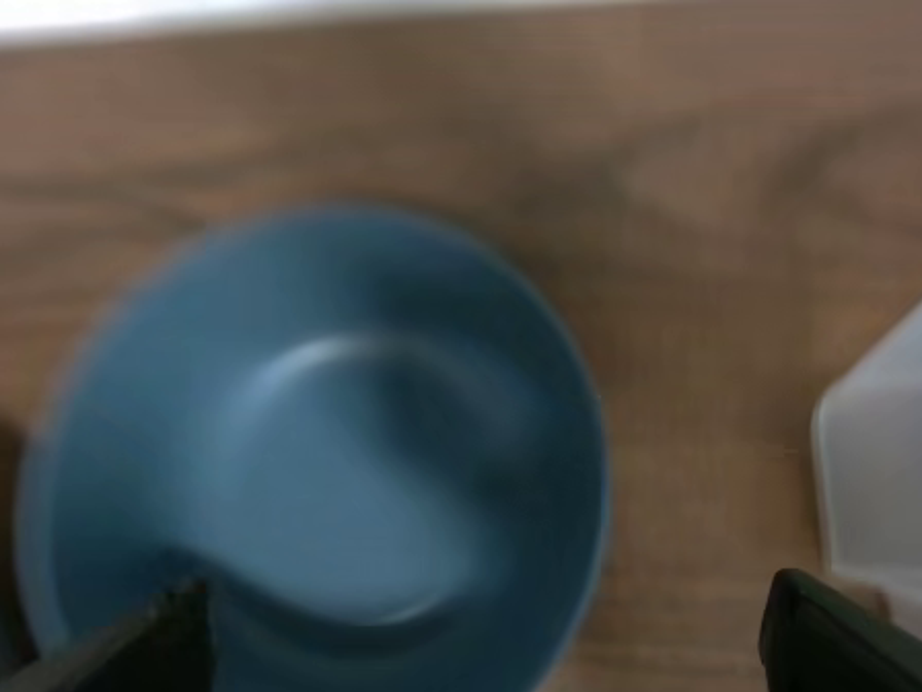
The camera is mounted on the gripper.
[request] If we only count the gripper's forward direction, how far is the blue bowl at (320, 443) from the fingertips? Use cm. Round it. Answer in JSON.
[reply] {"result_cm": 15}
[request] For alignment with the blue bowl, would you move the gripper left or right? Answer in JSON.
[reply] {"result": "left"}
